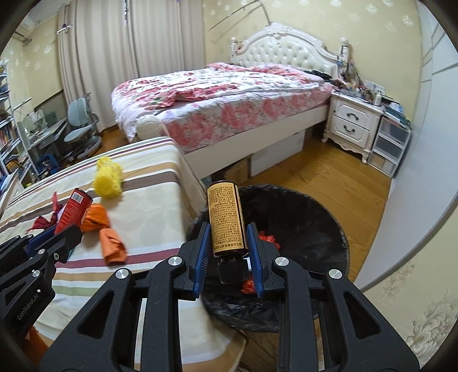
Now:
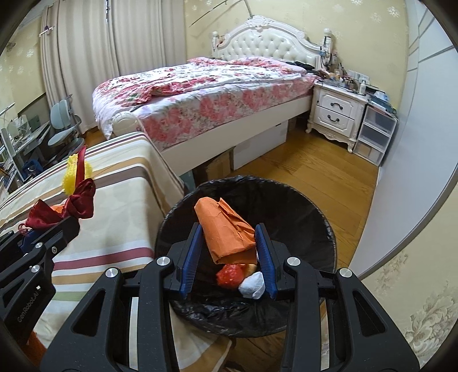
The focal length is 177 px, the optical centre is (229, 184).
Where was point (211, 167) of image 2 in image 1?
[229, 173]
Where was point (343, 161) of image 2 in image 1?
[357, 172]
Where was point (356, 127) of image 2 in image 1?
[371, 138]
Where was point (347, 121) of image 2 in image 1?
[362, 132]
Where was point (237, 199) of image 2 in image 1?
[260, 206]
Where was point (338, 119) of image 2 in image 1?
[353, 130]
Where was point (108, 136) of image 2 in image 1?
[131, 138]
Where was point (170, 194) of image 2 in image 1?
[195, 199]
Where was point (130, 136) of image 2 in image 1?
[158, 141]
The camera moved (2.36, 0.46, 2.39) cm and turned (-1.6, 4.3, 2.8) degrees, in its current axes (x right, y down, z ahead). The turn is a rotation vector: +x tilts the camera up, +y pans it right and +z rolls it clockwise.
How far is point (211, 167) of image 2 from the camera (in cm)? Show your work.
Same point in image 1: (229, 173)
Lens distortion: small
Corrected for the turn = (229, 173) rotated by (1.6, -4.3, -2.8) degrees = (215, 168)
Shift in x = 215 - 211 = 4 px, too small to triangulate
Depth ≈ 101.6 cm
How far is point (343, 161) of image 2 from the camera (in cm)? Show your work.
Same point in image 1: (357, 172)
Lens distortion: too large to triangulate
Depth ≈ 129.9 cm
